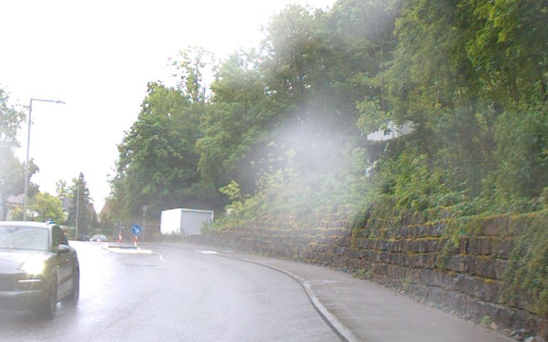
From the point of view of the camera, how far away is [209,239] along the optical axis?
239 feet

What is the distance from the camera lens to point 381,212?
35517 mm

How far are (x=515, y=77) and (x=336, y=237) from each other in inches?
620

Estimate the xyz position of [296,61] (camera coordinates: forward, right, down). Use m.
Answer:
(79.57, 1.76, -8.26)

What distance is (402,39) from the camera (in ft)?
115

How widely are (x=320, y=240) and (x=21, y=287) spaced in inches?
1218

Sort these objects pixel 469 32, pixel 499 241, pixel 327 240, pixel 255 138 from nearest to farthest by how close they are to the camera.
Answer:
1. pixel 499 241
2. pixel 469 32
3. pixel 327 240
4. pixel 255 138

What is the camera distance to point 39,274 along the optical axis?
17061 mm

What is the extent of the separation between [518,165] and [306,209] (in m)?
35.1

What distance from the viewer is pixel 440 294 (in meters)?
21.1

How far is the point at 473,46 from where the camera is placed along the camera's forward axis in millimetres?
32716

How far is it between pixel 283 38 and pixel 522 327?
6718 centimetres

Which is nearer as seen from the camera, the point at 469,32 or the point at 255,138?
the point at 469,32

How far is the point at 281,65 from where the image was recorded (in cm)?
7904

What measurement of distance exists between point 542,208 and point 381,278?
15189 mm

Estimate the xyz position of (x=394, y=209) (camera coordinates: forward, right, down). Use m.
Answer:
(33.27, 4.03, 1.23)

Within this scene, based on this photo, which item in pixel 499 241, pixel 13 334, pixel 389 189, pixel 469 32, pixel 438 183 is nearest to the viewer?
pixel 13 334

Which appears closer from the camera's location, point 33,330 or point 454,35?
point 33,330

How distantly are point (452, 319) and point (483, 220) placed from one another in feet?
6.02

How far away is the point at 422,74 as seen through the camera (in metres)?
33.8

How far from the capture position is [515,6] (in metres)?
26.5

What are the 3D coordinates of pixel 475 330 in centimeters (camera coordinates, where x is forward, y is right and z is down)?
(1649, 334, 252)

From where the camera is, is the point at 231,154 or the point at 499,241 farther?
the point at 231,154
